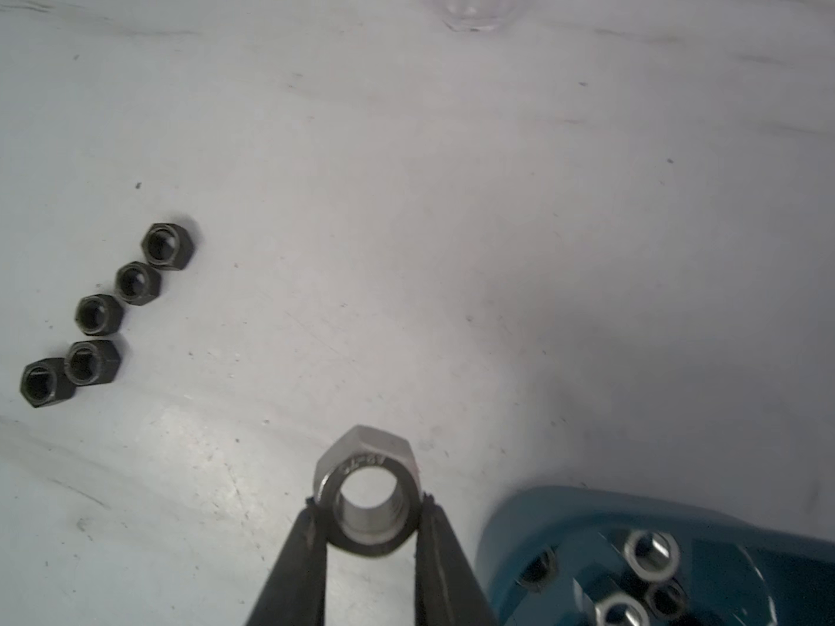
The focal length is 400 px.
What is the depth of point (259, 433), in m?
0.216
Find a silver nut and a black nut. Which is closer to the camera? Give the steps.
Silver nut: pixel (368, 531), depth ≈ 9.2 cm
Black nut: pixel (168, 245), depth ≈ 23.0 cm
Compare the depths: 9.2 < 23.0
Closer to the camera: silver nut
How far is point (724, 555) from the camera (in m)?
0.188
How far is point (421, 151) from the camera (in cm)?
22.3
